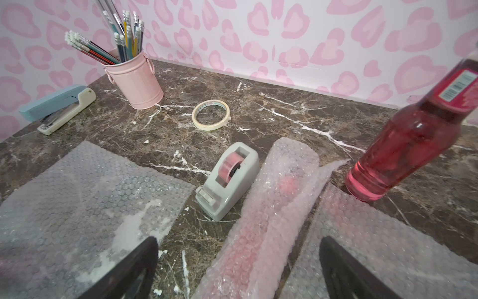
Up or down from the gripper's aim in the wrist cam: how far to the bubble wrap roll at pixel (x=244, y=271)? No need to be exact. down 0.09 m
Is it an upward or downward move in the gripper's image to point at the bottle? up
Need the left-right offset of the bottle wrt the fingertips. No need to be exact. right 0.18 m
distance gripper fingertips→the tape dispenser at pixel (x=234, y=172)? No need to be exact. ~0.17 m
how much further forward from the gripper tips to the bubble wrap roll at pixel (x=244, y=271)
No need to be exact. ~0.04 m
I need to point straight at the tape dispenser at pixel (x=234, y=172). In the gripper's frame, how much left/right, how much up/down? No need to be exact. left 0.01 m and down 0.06 m
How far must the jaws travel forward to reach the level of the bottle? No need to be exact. ~0.09 m
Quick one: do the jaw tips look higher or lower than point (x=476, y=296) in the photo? higher
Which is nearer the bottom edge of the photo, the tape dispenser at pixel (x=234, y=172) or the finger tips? the finger tips
